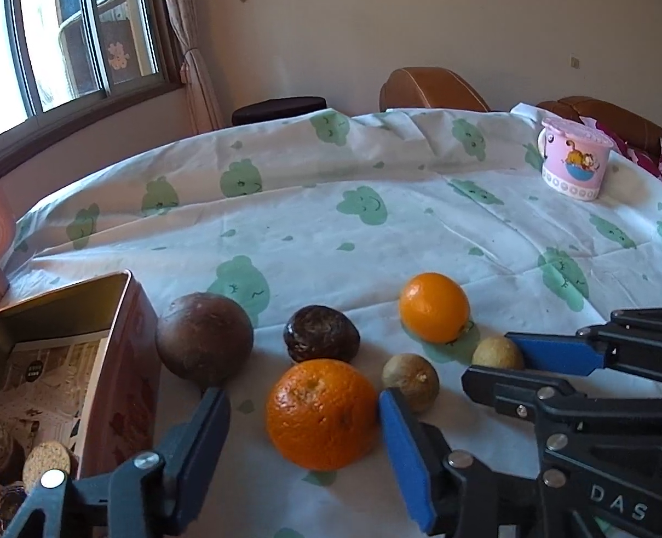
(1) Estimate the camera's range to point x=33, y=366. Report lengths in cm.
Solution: 16.3 centimeters
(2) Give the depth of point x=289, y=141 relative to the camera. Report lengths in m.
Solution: 0.358 meters
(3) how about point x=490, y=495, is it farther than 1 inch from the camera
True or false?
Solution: true
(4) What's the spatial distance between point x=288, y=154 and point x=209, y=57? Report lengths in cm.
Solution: 231.3 centimeters
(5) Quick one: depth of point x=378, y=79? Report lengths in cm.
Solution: 215.3 centimeters
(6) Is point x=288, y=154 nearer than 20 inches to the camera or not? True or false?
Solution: true
